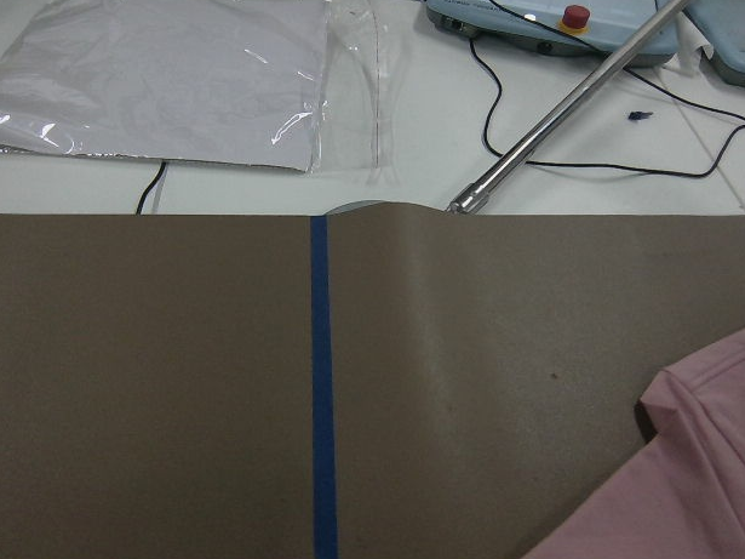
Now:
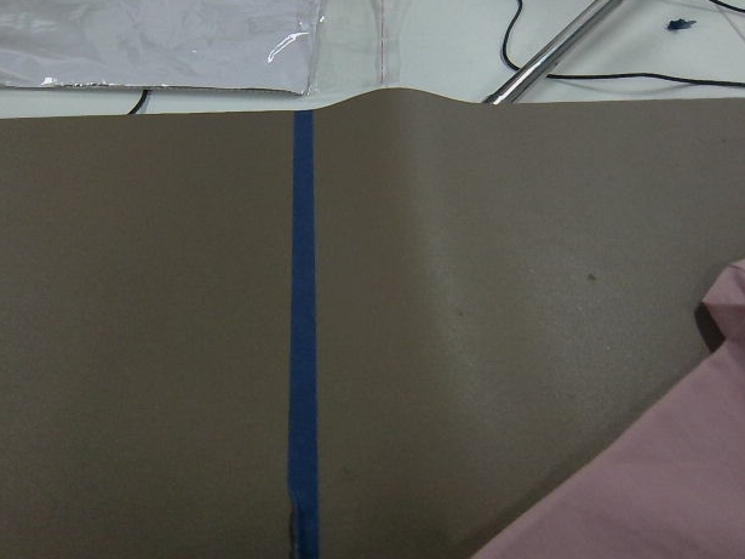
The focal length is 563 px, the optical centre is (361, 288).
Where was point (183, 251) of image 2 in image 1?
[222, 345]
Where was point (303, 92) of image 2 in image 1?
[307, 170]
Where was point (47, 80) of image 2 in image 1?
[73, 149]
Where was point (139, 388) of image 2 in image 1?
[191, 467]
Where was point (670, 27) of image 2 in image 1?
[631, 117]
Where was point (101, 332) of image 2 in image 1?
[157, 417]
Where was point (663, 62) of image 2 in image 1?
[624, 151]
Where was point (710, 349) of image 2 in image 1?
[645, 441]
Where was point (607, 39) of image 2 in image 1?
[576, 127]
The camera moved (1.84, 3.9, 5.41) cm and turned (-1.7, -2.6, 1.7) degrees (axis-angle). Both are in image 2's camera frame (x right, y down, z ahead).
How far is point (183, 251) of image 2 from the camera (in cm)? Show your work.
Same point in image 1: (222, 345)
Lens distortion: small
Without the rotation = (222, 345) rotated by (1.7, 2.6, -1.7) degrees = (251, 331)
Shift in y = 331 - 251 = 80 px
Pixels from centre = 331 - 288 = 43 px
Depth = (focal length * move down - pixels from centre * move ahead) / shift = (563 * 3.9 - 43 * 5.41) / 80 = (2195.7 - 232.63) / 80 = 1963.07 / 80 = 24.5 cm
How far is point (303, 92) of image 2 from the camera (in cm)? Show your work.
Same point in image 1: (307, 170)
Lens distortion: small
Without the rotation = (307, 170) rotated by (1.7, 2.6, -1.7) degrees = (329, 154)
Shift in y = 154 - 92 = 62 px
Pixels from centre = 154 - 288 = -134 px
Depth = (focal length * move down - pixels from centre * move ahead) / shift = (563 * 3.9 - (-134) * 5.41) / 62 = (2195.7 - (-724.94)) / 62 = 2920.64 / 62 = 47.1 cm
